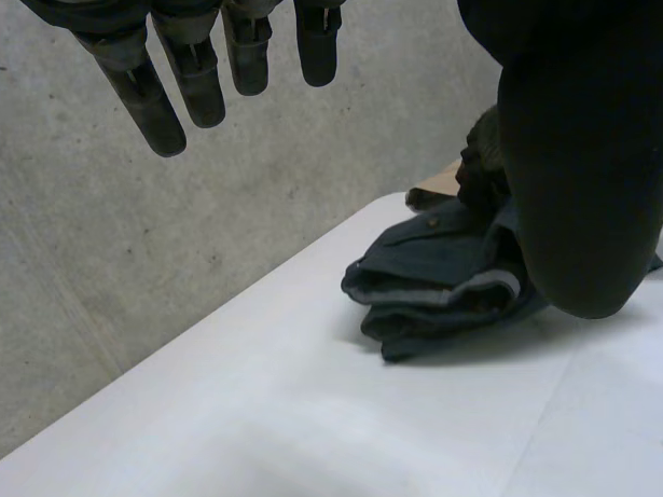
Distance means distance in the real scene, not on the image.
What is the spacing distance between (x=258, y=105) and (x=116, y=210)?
31.5cm

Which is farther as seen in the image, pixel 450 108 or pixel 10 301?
pixel 450 108

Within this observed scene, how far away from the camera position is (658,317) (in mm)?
328

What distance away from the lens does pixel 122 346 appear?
0.618 meters

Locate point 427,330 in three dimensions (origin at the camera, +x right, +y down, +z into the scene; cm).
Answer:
(8.8, 7.6, 38.9)

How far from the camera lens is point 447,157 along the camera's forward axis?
46.51 inches

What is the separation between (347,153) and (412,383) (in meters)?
0.646

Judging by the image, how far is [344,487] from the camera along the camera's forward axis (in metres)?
0.292

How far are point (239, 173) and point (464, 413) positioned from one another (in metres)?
0.568

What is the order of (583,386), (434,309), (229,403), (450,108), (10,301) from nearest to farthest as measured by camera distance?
(583,386), (434,309), (229,403), (10,301), (450,108)

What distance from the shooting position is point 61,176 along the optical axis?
22.31 inches

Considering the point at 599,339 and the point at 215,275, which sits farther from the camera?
the point at 215,275

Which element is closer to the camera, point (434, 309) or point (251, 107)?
point (434, 309)

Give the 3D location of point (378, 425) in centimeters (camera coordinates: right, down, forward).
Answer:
(3.8, 14.0, 33.4)

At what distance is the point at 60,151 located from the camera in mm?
566

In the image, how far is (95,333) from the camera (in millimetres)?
594

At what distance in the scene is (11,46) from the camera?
529 mm

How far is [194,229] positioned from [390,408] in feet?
1.540

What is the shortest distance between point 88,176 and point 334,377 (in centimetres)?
44.7

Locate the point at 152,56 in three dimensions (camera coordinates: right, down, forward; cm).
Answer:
(-27.3, -29.3, 64.2)

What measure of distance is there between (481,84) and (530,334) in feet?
3.719

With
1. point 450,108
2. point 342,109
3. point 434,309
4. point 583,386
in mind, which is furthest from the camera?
point 450,108

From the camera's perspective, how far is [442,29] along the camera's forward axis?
1.149 m
